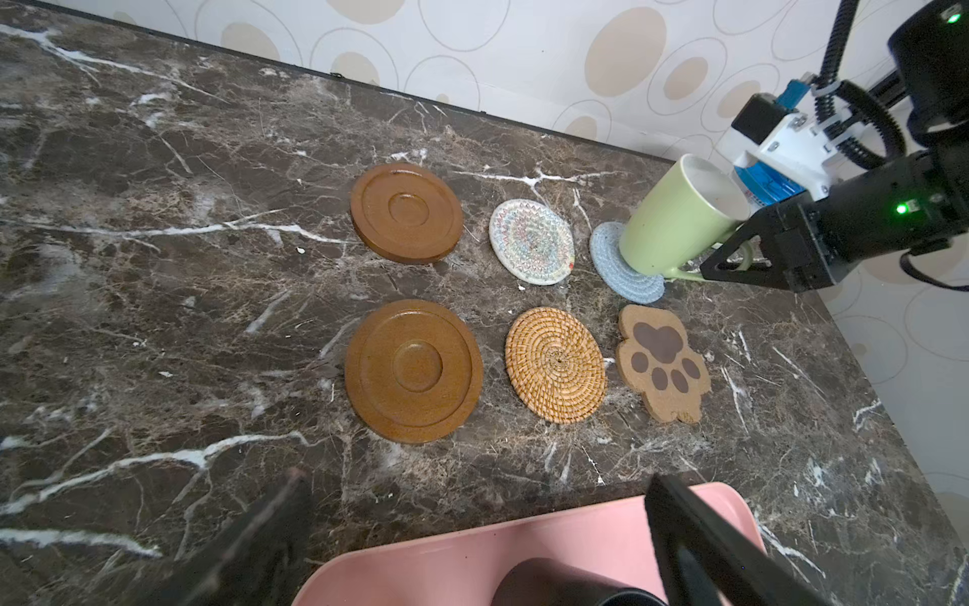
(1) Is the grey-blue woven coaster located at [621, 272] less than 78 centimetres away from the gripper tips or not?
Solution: yes
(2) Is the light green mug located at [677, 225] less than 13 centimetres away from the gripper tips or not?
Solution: no
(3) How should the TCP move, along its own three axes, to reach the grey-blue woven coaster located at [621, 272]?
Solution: 17.1 centimetres to the right, 6.3 centimetres down and 31.2 centimetres forward
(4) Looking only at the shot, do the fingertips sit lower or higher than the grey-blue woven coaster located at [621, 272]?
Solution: lower
